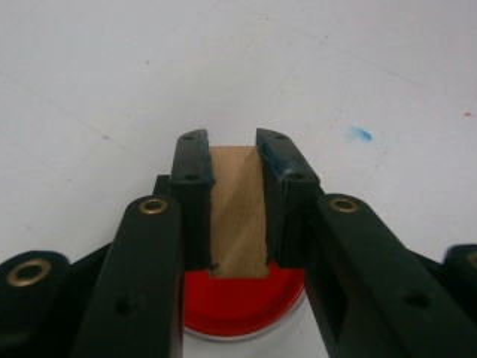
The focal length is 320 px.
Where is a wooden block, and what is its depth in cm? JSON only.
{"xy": [237, 212], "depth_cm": 9.6}
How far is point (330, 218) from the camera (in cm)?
7.4
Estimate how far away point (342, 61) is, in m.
0.19
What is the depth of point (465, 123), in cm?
17.3
